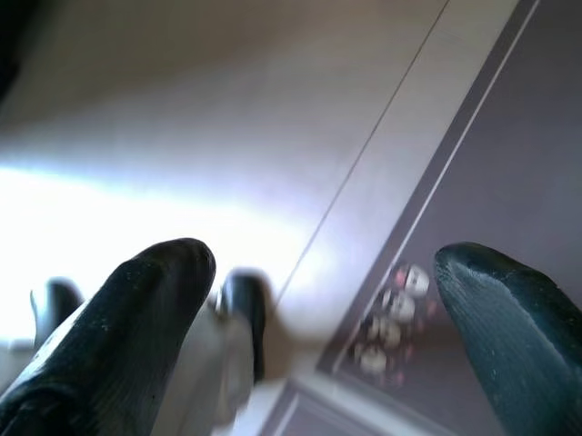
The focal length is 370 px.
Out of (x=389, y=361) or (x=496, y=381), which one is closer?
(x=496, y=381)

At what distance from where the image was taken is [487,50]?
0.647m

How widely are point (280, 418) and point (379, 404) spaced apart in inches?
6.76

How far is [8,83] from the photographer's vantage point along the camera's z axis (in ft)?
2.897

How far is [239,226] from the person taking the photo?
643mm

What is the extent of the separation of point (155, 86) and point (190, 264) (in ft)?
2.735

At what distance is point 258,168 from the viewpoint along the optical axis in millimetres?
650

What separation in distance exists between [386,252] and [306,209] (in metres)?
0.155

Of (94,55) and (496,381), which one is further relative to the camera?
(94,55)

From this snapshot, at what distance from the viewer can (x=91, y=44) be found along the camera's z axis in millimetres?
890

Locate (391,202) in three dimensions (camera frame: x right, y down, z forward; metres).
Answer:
(0.173, -0.026, 0.638)

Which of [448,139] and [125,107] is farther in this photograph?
[125,107]

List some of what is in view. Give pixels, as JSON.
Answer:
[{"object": "brown mat", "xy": [510, 183]}]

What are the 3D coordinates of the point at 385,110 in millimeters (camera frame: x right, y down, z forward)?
(165, -189, 648)

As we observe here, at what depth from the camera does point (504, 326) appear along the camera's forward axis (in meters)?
0.072

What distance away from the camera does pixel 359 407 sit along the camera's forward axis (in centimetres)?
62.5

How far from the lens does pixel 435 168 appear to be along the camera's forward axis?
2.099ft

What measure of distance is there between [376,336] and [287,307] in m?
0.159
